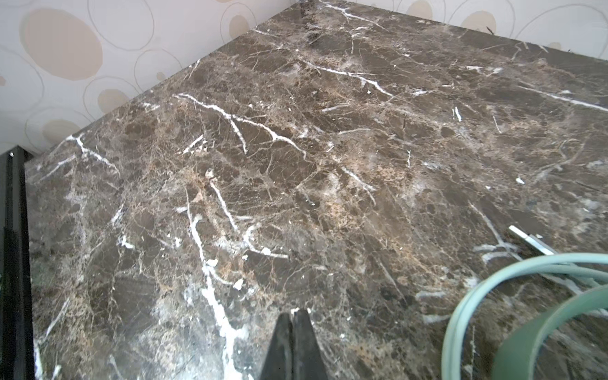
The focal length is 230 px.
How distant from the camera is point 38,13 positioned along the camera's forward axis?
0.356 metres

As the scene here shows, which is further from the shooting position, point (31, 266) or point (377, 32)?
point (377, 32)

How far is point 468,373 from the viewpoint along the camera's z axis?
0.168 meters

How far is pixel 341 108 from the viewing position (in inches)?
13.40

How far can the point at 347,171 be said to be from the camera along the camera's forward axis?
278 mm

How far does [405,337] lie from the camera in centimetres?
18.4

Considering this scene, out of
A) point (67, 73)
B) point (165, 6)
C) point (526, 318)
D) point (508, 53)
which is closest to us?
point (526, 318)

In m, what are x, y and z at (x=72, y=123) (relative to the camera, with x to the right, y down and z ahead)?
(-0.475, -0.126, 0.452)

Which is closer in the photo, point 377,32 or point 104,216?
point 104,216

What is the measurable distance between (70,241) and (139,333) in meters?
0.170

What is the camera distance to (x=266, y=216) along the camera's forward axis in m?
0.259

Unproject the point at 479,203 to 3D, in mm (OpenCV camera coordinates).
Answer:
(171, 12, 235)

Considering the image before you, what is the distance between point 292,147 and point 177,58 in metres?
0.416

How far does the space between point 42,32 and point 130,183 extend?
0.310m

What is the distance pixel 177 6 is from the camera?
1.555ft

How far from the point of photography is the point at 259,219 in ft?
0.847

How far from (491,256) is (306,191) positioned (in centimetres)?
17.9

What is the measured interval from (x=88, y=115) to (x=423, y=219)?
0.636 m

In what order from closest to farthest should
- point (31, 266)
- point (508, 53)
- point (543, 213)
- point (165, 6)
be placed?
point (543, 213) → point (31, 266) → point (508, 53) → point (165, 6)

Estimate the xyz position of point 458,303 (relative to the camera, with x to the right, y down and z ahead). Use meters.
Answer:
(0.124, 0.086, 0.192)

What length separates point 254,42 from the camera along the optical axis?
498 millimetres

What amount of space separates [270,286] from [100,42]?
0.536 metres

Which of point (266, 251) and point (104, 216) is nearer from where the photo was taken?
point (266, 251)
